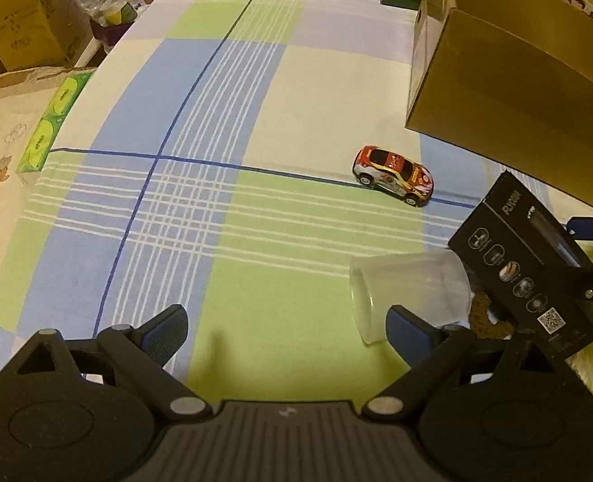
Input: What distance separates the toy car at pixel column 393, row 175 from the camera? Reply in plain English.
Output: The toy car at pixel column 393, row 175 sits 237 mm from the camera.
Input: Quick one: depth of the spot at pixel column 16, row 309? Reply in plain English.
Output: The spot at pixel column 16, row 309 has a depth from the camera of 193 mm.
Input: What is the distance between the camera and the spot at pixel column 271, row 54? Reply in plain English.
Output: From where the picture was taken, the spot at pixel column 271, row 54 is about 313 mm away.
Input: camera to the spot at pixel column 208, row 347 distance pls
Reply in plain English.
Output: The distance between the lens and the spot at pixel column 208, row 347 is 199 mm.
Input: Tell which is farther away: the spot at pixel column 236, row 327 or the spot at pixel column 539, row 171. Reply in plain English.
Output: For the spot at pixel column 236, row 327 versus the spot at pixel column 539, row 171, the deeper object is the spot at pixel column 539, row 171.
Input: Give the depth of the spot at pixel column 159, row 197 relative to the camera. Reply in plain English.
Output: The camera is separated from the spot at pixel column 159, row 197 by 240 mm.
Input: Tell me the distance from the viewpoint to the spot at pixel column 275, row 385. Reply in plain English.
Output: The spot at pixel column 275, row 385 lies at roughly 192 mm from the camera.
